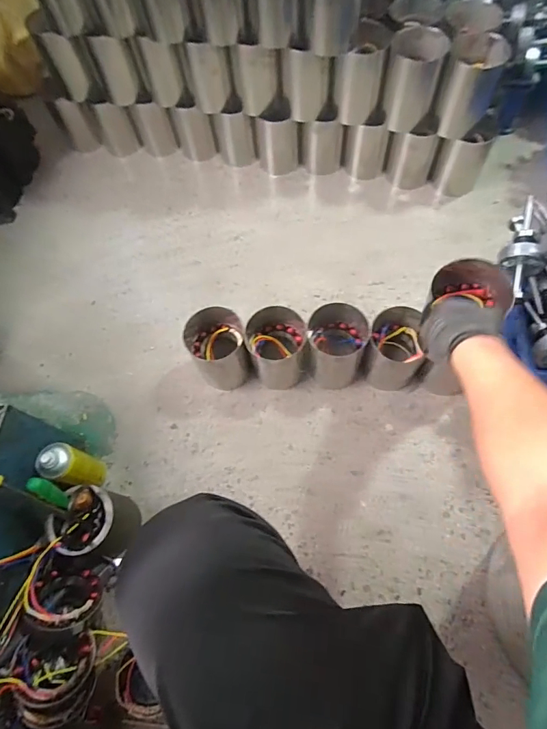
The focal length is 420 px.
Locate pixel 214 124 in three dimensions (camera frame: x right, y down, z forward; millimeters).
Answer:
(-159, -644, 1155)

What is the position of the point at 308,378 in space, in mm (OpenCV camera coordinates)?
(80, 33, 949)

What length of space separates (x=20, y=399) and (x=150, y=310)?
349 mm

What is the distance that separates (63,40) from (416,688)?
54.57 inches

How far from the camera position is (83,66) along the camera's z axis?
107.4 cm

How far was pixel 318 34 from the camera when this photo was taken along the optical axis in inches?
35.40

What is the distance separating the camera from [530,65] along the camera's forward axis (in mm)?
1058

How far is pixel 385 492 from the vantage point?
32.64 inches

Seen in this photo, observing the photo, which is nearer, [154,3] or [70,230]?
[154,3]

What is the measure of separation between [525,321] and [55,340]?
40.82 inches

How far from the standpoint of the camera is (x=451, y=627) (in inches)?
28.54

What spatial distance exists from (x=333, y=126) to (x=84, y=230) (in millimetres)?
714

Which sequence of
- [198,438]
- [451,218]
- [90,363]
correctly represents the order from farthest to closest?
[451,218]
[90,363]
[198,438]

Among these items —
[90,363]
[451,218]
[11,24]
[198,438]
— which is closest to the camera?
[198,438]

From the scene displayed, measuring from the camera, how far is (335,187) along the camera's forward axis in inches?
48.83

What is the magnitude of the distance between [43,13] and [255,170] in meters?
0.58

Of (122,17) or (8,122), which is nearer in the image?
(122,17)

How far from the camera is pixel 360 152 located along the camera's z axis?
1.14m

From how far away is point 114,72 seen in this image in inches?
42.50

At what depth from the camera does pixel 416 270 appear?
1028 mm

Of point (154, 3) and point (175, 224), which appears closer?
point (154, 3)

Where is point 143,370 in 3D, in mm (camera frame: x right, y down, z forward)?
(-301, 16, 973)

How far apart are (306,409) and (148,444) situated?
0.35 metres
